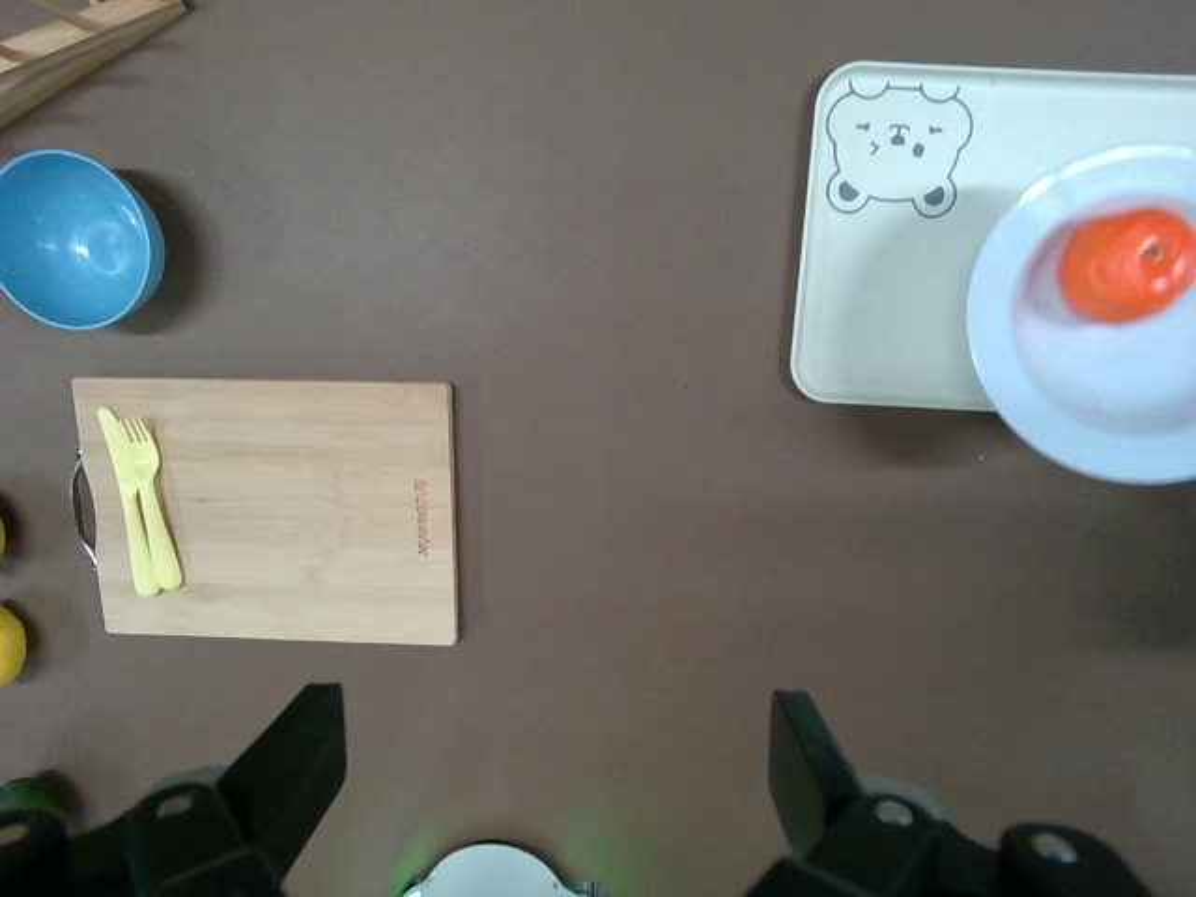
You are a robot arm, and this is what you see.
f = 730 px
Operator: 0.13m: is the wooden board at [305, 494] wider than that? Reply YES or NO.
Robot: YES
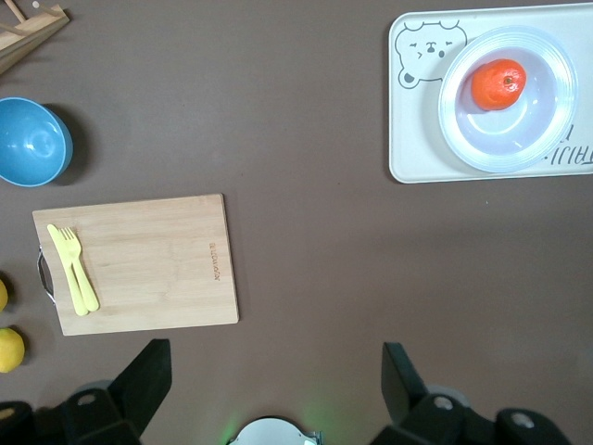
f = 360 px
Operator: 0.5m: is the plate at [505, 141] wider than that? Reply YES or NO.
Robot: NO
